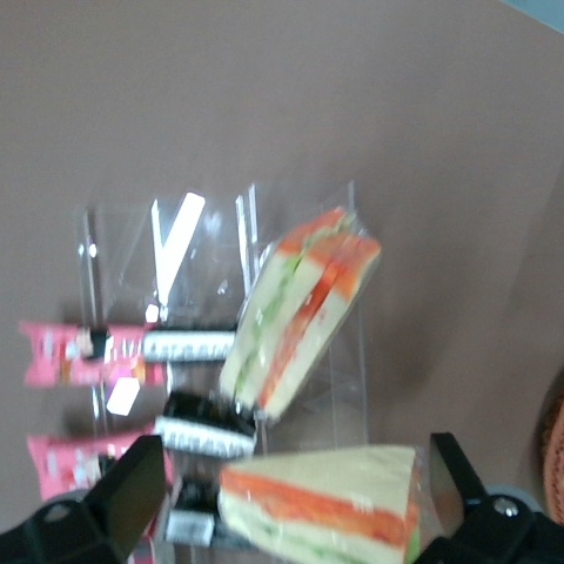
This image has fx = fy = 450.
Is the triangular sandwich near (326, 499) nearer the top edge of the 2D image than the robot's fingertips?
No
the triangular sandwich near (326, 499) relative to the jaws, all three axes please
Right by 0.7 centimeters, down by 9.1 centimeters, forward by 10.4 centimeters
